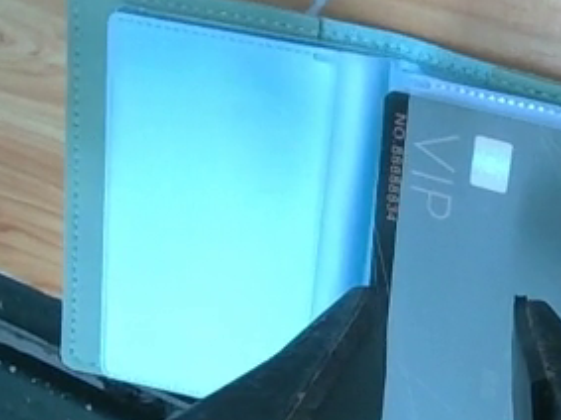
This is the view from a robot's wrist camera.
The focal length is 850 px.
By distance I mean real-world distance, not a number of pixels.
1. Find the distance between the spot at pixel (488, 238) and the spot at pixel (389, 141).
3.0cm
2. The spot at pixel (478, 216) — depth?
17.7cm
3. Give me the range from the camera to the spot at pixel (389, 141).
18.5cm
4. does the camera sit more than 10cm from the spot at pixel (399, 399)
yes
5. Which of the spot at pixel (488, 238) and the spot at pixel (76, 42) is at the front, depth-wise?
the spot at pixel (488, 238)
6. depth from camera for the spot at pixel (484, 133)
17.1cm
